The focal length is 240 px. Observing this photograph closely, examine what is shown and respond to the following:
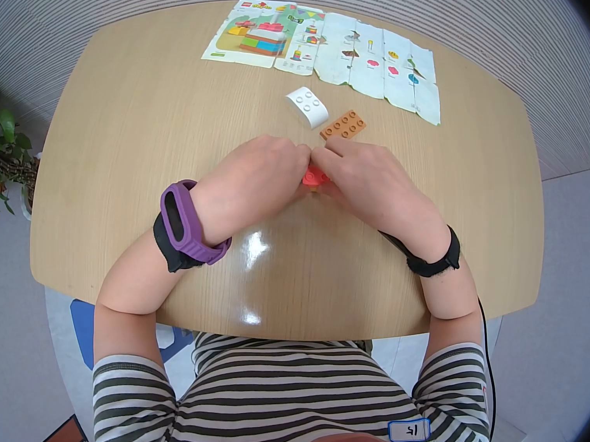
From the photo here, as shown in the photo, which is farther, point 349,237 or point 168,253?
point 349,237

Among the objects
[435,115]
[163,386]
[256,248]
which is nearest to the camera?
[163,386]

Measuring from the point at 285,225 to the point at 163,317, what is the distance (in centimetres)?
21.0

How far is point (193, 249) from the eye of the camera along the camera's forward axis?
6.21 inches

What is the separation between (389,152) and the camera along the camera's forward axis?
7.76 inches

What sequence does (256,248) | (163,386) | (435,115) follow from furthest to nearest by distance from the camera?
(435,115), (256,248), (163,386)

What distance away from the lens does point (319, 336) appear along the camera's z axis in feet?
0.97

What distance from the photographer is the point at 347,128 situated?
0.30 meters

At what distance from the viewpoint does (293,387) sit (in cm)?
20.2

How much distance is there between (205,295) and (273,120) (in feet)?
0.82

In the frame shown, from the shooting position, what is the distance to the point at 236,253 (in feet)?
0.95

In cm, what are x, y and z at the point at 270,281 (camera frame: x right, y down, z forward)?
(-2.9, 7.5, 29.2)

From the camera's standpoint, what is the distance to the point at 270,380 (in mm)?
206

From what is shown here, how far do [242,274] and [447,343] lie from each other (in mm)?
286

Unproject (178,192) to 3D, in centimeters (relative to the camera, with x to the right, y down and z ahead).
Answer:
(-8.5, -2.1, 15.9)

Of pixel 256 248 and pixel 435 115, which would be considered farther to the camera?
pixel 435 115

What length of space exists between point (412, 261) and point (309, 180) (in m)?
0.14

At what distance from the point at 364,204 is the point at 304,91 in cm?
19.5

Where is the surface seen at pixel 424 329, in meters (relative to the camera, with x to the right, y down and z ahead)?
(0.211, 0.171, 0.316)

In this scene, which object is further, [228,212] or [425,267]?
[425,267]

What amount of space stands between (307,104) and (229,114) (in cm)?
10.7

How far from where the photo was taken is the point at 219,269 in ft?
0.94

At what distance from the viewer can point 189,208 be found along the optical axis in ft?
0.52
